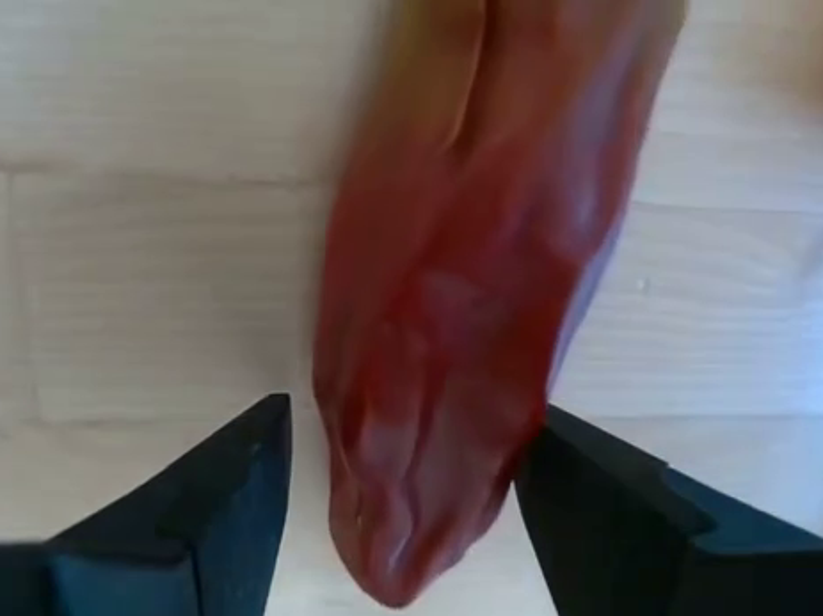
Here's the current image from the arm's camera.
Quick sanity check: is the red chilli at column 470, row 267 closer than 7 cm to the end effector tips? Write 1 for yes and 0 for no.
1

